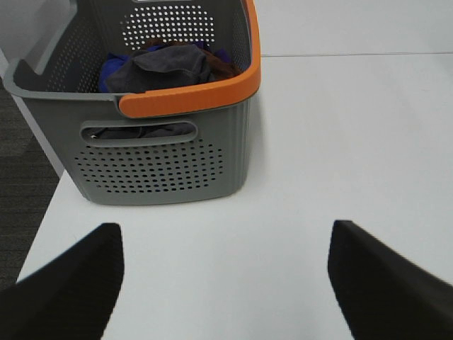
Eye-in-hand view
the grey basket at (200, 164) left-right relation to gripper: left
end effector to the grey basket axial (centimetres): 28.2
